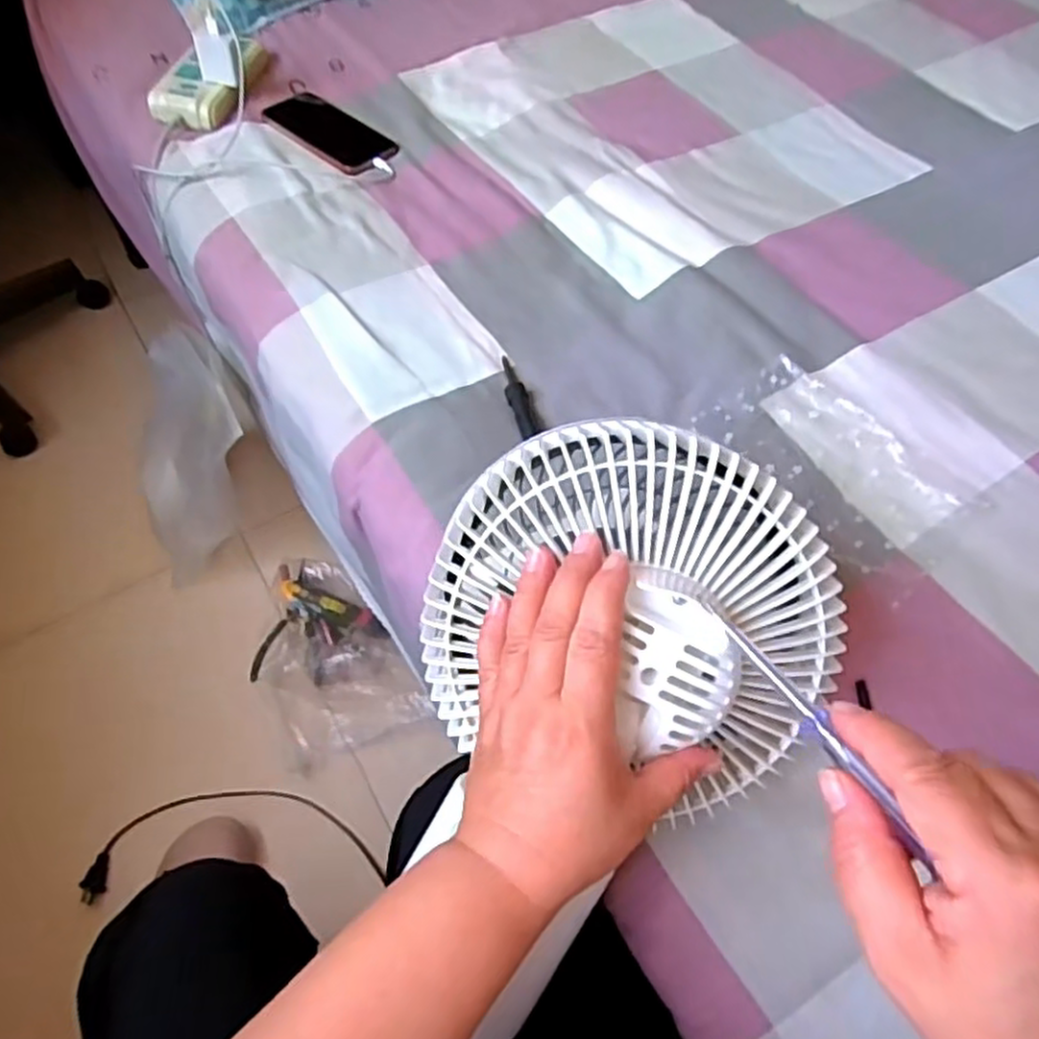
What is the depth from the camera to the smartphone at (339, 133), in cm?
87.7
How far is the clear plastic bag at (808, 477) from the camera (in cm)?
60.3
